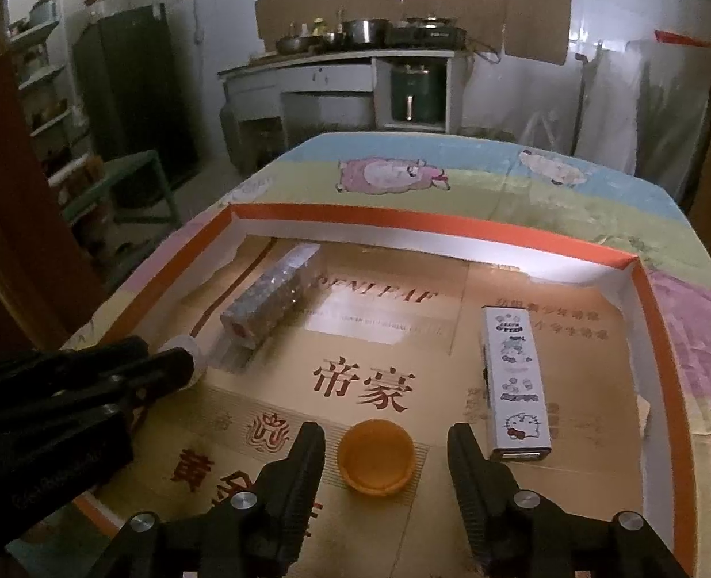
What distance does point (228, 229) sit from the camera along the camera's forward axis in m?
0.271

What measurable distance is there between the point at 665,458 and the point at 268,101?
6.421ft

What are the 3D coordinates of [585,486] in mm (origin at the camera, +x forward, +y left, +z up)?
(109, -96, -80)

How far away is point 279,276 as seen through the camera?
20.3cm

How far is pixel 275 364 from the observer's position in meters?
0.180

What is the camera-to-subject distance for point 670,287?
0.651 ft

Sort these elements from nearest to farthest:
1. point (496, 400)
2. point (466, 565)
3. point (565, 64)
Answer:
point (466, 565) → point (496, 400) → point (565, 64)

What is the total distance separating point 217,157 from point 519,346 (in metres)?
2.877

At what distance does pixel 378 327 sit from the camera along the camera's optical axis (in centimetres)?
19.1

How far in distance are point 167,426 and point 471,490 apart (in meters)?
0.154

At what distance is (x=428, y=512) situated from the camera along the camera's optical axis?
0.377 feet

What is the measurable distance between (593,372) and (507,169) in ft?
0.915

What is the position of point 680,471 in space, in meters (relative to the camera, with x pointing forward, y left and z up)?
(0.083, -0.130, -0.068)

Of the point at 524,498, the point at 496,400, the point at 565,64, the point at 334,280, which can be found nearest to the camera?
the point at 524,498

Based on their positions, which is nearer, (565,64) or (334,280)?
(334,280)

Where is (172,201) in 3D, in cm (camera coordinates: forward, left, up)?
(148.4, 85.8, 43.6)

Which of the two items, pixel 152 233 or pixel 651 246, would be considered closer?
pixel 651 246

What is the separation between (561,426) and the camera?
0.132 metres

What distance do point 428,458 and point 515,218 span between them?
0.220 m

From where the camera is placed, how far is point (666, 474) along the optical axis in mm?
90

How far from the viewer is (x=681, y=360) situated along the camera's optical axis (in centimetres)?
14.8

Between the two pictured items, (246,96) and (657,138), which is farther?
(246,96)

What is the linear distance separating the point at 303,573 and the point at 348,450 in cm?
5.4
